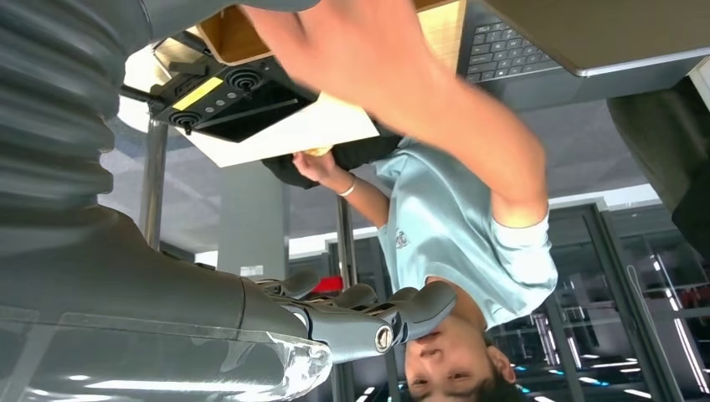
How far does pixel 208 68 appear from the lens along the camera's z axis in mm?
416

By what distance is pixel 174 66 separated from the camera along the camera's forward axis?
17.34 inches

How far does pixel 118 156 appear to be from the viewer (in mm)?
1817

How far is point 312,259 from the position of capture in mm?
3786

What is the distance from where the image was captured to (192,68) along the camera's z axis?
42.8cm

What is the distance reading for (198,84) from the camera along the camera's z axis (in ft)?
1.380

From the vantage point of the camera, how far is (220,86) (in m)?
0.429
